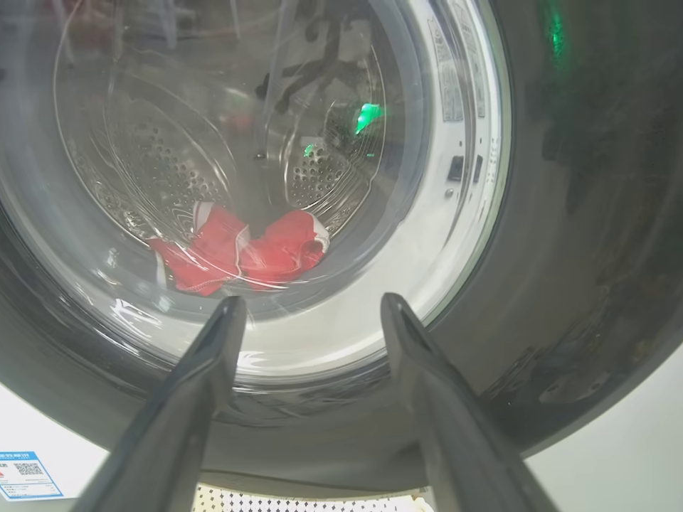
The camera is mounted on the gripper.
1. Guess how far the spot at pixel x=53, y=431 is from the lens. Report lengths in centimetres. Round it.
Maybe 33 cm.
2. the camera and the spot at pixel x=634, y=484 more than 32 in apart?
No
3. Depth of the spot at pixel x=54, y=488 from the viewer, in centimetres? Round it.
The depth is 38 cm.
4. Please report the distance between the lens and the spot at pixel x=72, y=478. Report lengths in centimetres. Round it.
It's 37 cm away.
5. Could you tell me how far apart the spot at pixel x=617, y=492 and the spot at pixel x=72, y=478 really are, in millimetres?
Approximately 757 mm.
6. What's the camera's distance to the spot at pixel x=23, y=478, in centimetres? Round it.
Roughly 36 cm.
